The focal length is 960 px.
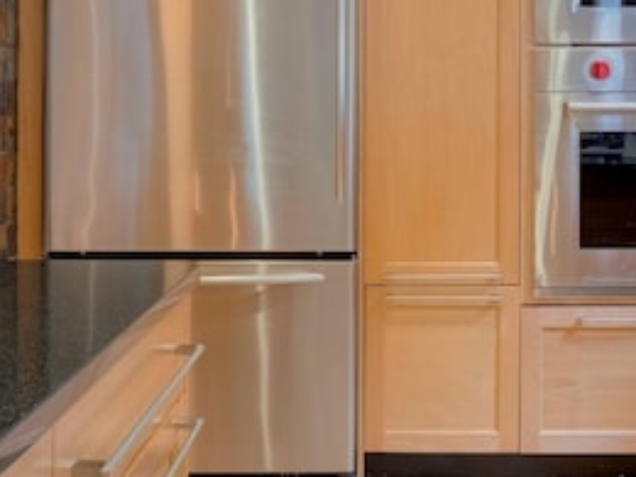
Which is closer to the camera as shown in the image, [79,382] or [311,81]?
[79,382]

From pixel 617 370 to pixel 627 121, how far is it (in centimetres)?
78

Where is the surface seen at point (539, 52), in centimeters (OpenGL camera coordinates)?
(69, 58, -288)

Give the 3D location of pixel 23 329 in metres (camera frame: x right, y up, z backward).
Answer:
(-0.36, -0.11, -1.29)

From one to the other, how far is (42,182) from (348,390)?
114 cm

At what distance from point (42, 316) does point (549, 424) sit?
6.72 feet

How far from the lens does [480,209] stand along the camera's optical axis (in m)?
2.97

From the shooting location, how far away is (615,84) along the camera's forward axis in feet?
9.36

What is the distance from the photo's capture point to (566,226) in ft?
9.62

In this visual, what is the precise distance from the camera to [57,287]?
1.53 m

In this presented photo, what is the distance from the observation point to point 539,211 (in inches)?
116

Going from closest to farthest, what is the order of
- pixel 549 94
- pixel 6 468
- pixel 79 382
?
pixel 6 468 < pixel 79 382 < pixel 549 94

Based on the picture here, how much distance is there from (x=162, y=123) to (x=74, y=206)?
37cm

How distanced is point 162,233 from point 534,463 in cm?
136

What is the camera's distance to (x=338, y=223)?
2.95 metres

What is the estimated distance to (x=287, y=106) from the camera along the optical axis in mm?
2911

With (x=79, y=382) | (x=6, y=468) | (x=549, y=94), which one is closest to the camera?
(x=6, y=468)

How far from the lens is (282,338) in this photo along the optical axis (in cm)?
301

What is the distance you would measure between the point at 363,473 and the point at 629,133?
135 cm

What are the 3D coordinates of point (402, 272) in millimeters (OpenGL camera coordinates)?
(267, -104, -3007)

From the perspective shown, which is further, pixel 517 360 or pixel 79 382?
pixel 517 360

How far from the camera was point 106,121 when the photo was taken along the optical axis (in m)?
2.99

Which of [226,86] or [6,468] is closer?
[6,468]
